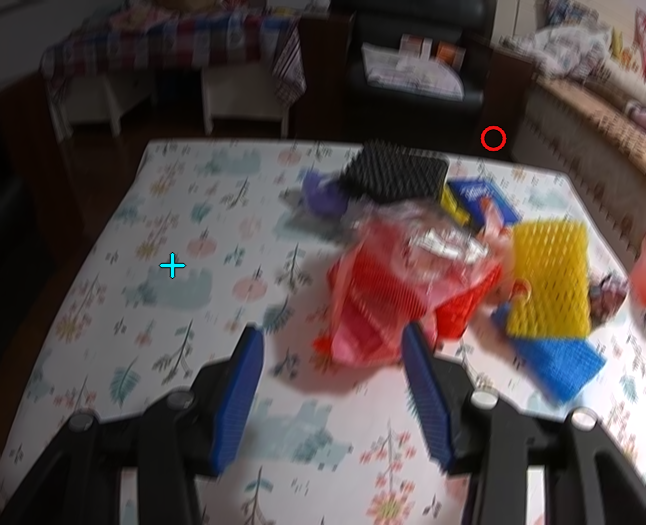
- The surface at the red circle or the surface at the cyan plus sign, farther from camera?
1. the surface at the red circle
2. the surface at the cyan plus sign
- 1
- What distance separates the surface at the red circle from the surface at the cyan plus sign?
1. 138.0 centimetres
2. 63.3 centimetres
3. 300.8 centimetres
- 1
